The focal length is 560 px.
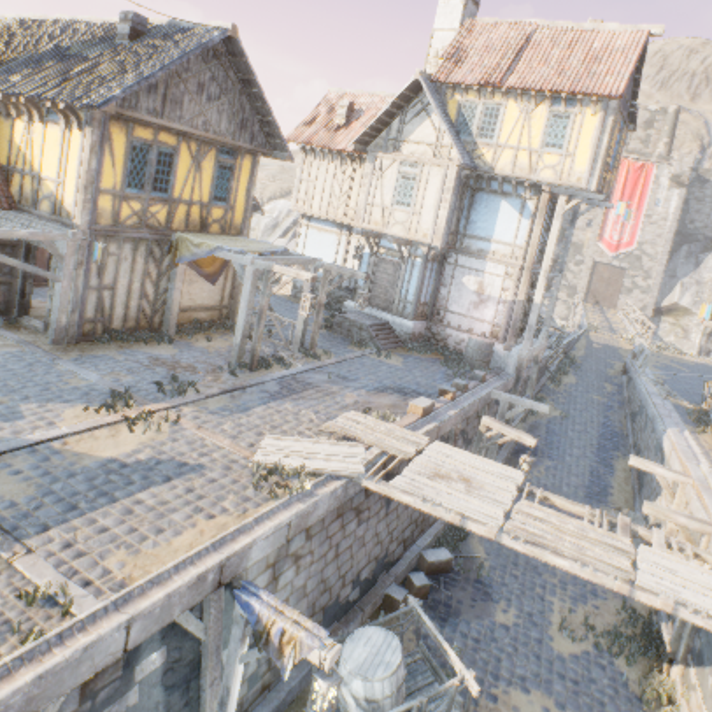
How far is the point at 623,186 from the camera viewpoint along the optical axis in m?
47.5

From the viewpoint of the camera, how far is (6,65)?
1533 centimetres

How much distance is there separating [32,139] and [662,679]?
19.2 metres

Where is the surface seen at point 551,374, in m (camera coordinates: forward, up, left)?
(27.52, -0.78, -9.74)

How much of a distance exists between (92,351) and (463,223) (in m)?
13.2

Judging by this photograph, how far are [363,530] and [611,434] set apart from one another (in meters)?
15.3

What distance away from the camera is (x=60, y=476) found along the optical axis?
9265 mm

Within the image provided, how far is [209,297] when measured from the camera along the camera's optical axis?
18442mm

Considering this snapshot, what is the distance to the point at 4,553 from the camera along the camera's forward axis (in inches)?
295

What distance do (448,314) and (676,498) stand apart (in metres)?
10.2

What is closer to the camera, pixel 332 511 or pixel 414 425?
pixel 332 511

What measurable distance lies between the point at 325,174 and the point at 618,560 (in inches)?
769

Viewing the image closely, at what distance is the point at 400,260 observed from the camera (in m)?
21.3

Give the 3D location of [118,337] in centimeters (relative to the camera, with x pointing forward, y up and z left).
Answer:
(1587, 62, 644)

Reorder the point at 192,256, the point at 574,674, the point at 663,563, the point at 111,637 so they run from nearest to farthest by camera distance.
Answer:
the point at 111,637 → the point at 663,563 → the point at 574,674 → the point at 192,256

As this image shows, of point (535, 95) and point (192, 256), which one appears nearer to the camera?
point (192, 256)

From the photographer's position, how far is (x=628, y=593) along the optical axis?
8.88 meters

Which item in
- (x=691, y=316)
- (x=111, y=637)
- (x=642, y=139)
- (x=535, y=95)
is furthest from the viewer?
(x=642, y=139)

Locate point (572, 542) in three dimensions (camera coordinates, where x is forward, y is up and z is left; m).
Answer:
(9.59, -3.04, -3.64)

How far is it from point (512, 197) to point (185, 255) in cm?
1149

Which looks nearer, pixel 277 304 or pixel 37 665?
pixel 37 665

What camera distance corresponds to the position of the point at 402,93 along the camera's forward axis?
19584 millimetres

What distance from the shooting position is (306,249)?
2609cm
